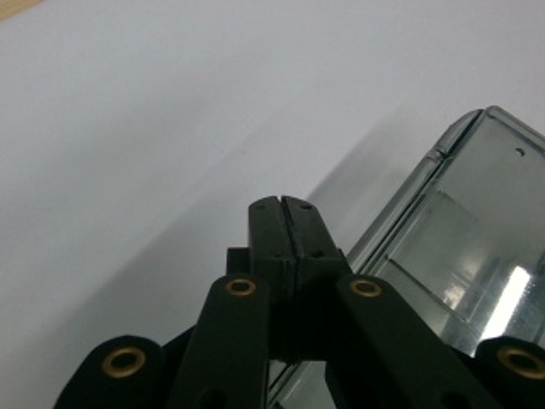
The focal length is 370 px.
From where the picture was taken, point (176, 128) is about 166 mm away.
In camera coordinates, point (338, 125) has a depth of 184 mm.
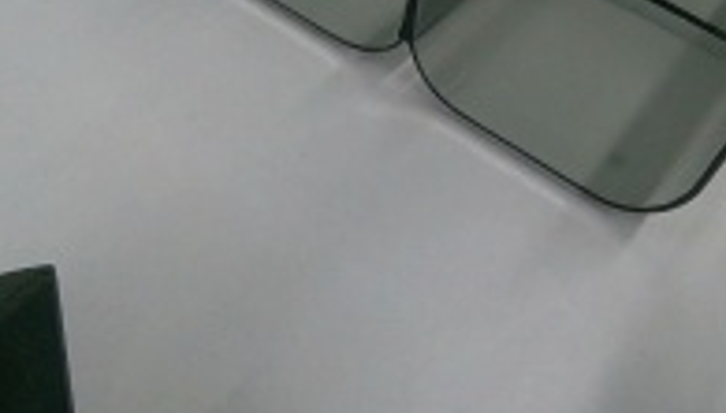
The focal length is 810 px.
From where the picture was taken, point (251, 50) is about 170 mm away.
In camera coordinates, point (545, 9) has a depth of 189 mm.
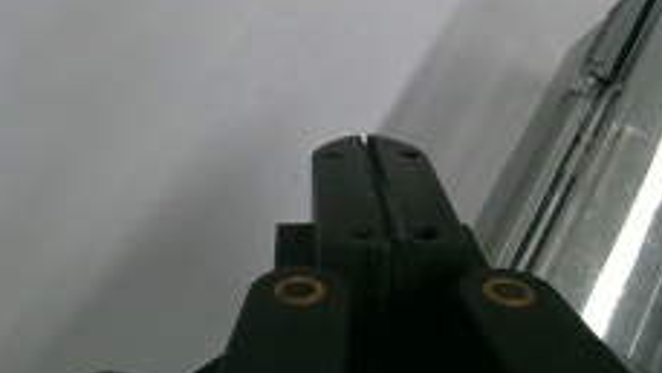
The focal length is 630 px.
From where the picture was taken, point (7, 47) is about 136 mm away.
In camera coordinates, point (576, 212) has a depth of 145 mm.
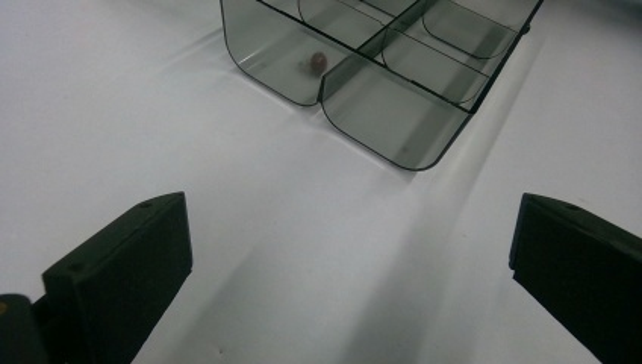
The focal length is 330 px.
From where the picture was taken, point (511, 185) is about 163 mm away.
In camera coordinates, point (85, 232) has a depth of 120 mm.
